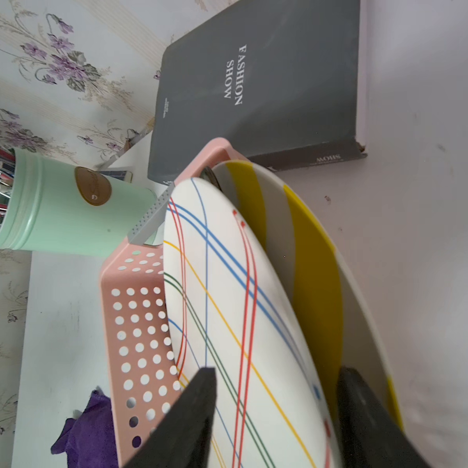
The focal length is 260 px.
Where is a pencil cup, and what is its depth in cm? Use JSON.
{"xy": [73, 210], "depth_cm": 29.9}
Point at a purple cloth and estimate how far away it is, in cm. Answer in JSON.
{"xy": [85, 439], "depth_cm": 35.2}
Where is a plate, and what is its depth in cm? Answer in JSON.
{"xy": [236, 332], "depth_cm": 13.0}
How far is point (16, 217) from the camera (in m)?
0.263
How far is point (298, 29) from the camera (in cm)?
23.3
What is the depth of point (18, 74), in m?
0.376
